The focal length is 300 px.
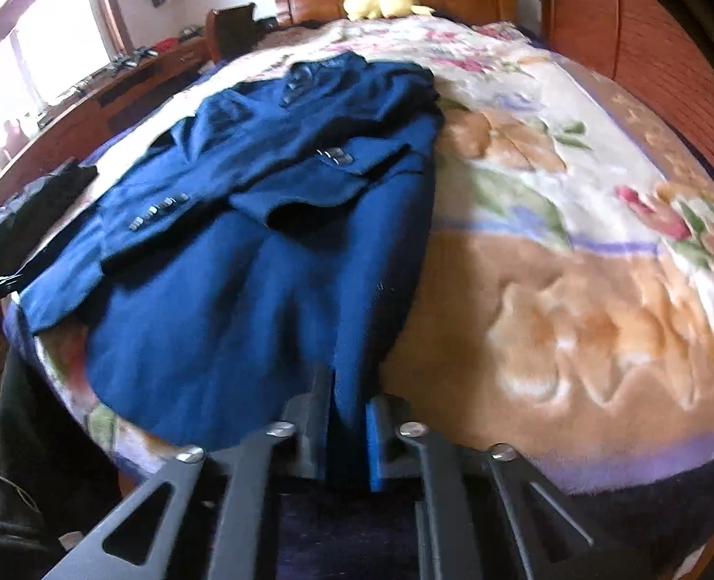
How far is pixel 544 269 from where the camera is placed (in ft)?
0.504

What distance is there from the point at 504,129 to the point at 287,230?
0.931 ft

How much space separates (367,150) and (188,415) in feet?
0.640

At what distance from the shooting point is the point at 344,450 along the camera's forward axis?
9.3 centimetres

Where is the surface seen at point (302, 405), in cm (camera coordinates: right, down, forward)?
(-1.7, 3.6, 8.9)

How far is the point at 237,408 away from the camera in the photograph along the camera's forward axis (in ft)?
0.353

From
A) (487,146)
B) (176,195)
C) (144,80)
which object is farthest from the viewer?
(144,80)

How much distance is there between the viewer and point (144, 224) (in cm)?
18.3

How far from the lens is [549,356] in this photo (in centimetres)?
12.0

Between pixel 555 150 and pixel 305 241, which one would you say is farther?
pixel 555 150

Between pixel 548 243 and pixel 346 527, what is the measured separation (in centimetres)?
19.2

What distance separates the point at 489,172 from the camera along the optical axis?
0.220 m

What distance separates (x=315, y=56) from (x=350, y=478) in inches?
39.81

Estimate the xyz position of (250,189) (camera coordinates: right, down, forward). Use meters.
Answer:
(-0.069, -0.065, 0.180)

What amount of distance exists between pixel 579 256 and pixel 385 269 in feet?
0.450

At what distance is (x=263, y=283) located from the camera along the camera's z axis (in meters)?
0.142

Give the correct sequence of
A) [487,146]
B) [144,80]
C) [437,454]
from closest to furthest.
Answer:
[437,454], [487,146], [144,80]

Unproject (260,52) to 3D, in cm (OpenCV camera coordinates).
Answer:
(-41.4, -106.0, 97.9)

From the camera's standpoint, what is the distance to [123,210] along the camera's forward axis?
0.216m

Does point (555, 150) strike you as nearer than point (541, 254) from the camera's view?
No

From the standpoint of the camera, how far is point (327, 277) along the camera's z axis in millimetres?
142

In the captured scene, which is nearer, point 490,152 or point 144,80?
point 490,152

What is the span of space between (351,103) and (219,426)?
27.5 cm
